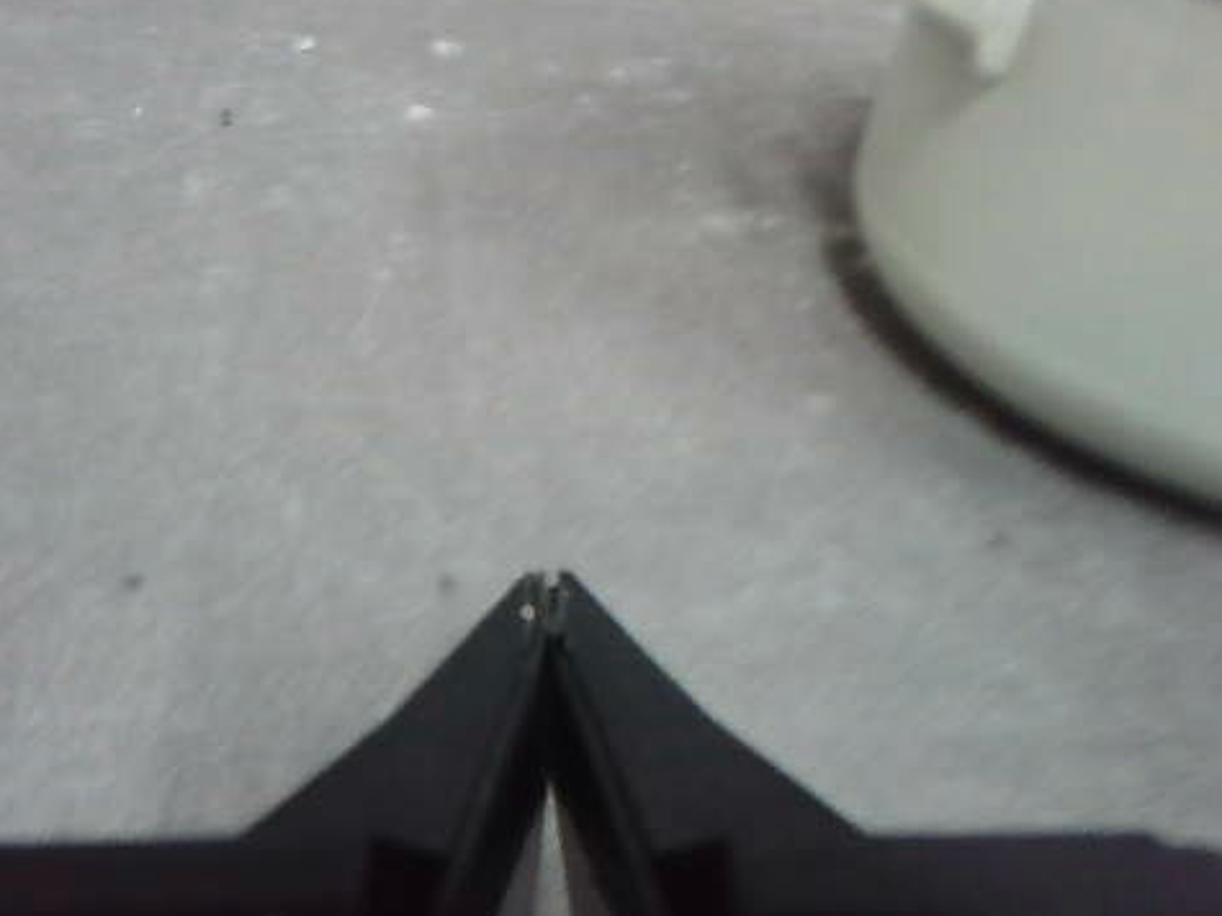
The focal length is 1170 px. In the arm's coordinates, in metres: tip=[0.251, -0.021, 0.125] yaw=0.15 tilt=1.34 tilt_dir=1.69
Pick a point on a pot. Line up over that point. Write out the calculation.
Pot: pixel (1120, 196)
Where the gripper would land: below the image
Gap right in the image ≈ 0.142 m
Gap up in the image ≈ 0.167 m
Image right, in the arm's axes = (cos(yaw), sin(yaw)) = (cos(0.15), sin(0.15)) = (0.989, 0.149)
Image up, in the arm's axes = (-sin(yaw), cos(yaw)) = (-0.149, 0.989)
Move = gap right × image right + gap up × image up = 0.142 × (0.989, 0.149) + 0.167 × (-0.149, 0.989) = (0.116, 0.186) m
Target = tip + move = (0.251, -0.021) + (0.116, 0.186) = (0.367, 0.165) m
Distance to move = √(0.116² + 0.186²) = 0.219 m
Lined up already (within 0.02 m)? 0.219 ≥ 0.02, so no
